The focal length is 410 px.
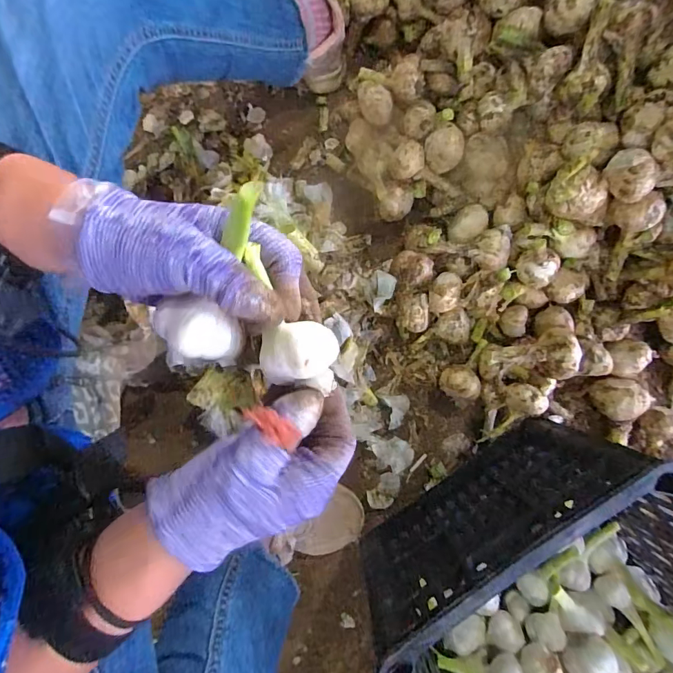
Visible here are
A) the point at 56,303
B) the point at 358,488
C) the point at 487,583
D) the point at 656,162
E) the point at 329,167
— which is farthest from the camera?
the point at 329,167

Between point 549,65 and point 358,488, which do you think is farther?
point 358,488

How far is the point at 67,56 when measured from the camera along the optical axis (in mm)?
345

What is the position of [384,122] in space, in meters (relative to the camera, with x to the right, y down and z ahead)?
(0.071, -0.319, 0.613)

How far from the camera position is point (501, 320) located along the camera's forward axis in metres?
0.60

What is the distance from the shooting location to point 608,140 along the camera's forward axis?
1.527 feet

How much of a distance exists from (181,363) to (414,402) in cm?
34.3

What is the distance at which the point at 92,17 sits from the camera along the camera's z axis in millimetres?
350

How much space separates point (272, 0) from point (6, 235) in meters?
0.48

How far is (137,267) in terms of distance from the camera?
0.22 metres

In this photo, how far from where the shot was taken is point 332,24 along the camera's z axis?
2.031ft

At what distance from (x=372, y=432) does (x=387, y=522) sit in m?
0.12

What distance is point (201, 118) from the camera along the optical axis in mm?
699

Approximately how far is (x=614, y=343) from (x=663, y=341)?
0.245 ft

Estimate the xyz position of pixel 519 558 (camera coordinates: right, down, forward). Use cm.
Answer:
(14.4, 17.5, 32.4)

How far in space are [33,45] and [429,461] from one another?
2.071 ft

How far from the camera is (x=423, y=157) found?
576 mm

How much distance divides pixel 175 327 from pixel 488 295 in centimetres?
44.3

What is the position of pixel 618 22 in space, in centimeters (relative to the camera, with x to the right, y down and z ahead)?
(30.3, -33.7, 44.2)

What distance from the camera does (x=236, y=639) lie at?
0.35 meters

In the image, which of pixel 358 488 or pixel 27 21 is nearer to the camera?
pixel 27 21

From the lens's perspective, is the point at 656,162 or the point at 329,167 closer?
the point at 656,162

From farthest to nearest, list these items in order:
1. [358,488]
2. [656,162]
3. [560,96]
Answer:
1. [358,488]
2. [560,96]
3. [656,162]
